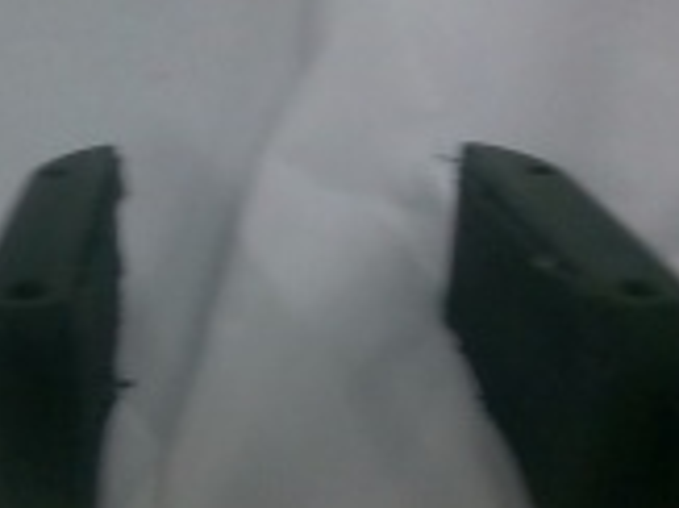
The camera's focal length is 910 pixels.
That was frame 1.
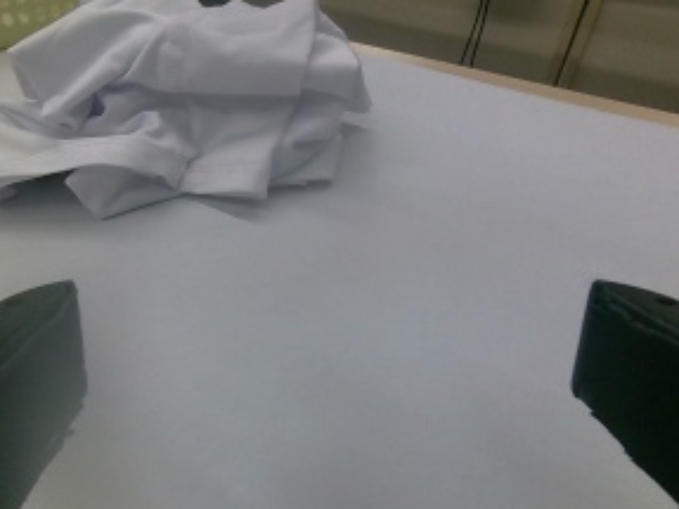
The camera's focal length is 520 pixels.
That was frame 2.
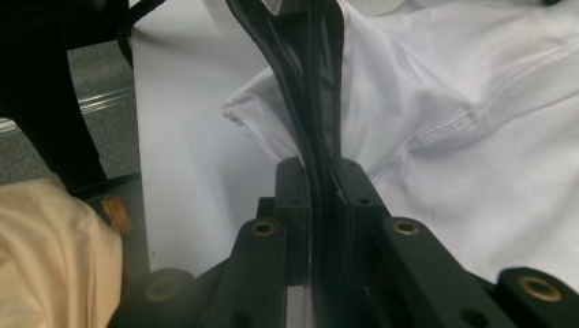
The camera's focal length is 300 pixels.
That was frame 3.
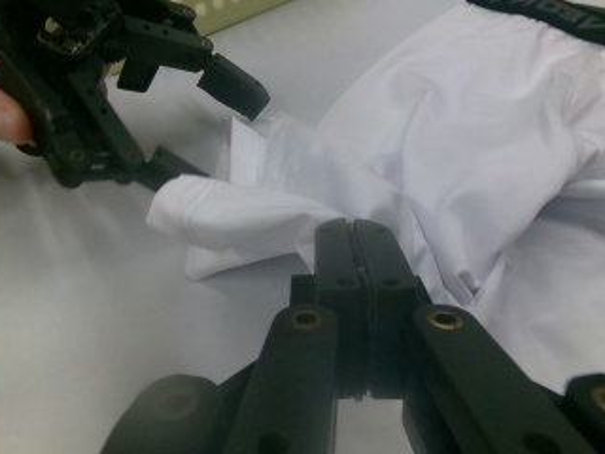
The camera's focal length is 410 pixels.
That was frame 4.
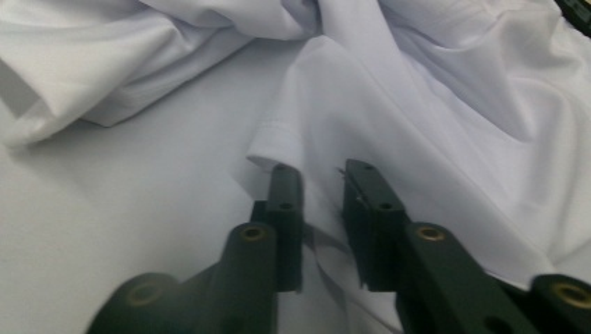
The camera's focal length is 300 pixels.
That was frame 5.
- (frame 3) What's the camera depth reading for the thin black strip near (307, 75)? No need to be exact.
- Roughly 95 mm.
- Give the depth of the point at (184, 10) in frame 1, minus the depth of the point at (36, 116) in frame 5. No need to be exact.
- 27 mm.
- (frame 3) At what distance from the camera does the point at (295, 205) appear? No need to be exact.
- Roughly 78 mm.
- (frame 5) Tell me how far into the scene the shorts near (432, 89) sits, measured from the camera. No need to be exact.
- Roughly 161 mm.
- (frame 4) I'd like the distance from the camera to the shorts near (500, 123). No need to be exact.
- Roughly 230 mm.
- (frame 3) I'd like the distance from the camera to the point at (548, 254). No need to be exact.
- Roughly 142 mm.
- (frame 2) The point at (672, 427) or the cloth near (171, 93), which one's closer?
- The point at (672, 427).
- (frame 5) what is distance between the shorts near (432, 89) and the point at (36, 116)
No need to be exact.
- Roughly 172 mm.
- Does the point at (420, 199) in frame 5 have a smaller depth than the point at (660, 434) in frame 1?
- No.
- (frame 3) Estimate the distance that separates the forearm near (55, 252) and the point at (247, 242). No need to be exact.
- Roughly 244 mm.
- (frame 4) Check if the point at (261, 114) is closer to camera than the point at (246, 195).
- No.
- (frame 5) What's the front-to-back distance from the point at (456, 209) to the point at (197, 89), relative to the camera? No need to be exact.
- Roughly 42 mm.
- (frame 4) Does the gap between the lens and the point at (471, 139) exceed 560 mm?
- No.
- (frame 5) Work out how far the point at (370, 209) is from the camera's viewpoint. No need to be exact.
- Roughly 76 mm.
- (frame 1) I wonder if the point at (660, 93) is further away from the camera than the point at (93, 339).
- Yes.
